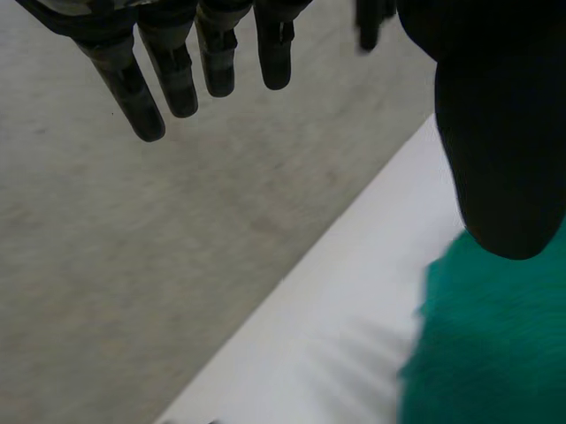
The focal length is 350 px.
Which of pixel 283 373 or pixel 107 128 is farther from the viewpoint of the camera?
pixel 107 128

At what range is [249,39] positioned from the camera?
2.306 feet

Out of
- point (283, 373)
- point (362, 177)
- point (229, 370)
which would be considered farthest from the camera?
point (362, 177)

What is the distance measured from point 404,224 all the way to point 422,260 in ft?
0.340

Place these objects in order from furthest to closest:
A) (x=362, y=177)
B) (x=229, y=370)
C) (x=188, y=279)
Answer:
(x=362, y=177) > (x=188, y=279) > (x=229, y=370)

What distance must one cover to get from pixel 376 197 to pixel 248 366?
0.372 metres

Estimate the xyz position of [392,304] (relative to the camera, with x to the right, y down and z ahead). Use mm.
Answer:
(111, 92, 356)

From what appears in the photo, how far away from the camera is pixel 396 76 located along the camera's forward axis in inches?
31.90

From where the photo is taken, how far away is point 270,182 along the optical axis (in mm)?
698

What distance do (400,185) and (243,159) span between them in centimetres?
29.9

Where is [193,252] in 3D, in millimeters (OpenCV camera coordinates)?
(-168, 69, 644)

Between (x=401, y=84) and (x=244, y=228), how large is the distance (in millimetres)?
507

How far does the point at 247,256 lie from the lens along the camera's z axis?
675 mm

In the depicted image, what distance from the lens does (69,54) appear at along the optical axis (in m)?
0.599

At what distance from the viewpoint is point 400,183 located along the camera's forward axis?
0.620 metres

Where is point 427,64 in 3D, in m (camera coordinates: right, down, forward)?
(0.351, -0.369, 0.842)

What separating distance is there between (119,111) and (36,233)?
0.250m

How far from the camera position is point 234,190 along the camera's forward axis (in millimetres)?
675

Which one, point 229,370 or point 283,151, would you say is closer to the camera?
point 229,370

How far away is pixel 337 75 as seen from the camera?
76.1 centimetres

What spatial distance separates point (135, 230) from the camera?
0.615m

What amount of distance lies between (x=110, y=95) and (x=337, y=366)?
0.581m
